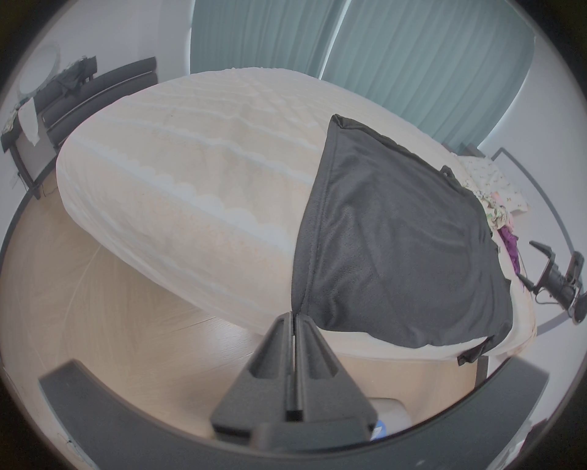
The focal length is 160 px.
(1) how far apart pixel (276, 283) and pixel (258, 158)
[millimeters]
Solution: They're about 127 mm apart.
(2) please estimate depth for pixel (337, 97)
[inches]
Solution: Somewhere near 19.8 in.
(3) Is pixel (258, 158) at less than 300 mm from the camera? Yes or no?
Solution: Yes.
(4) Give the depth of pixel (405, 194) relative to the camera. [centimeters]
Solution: Approximately 18.9 cm.
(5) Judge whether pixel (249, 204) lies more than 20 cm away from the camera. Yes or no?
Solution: No.
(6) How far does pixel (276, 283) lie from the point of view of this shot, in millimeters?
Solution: Depth: 116 mm.
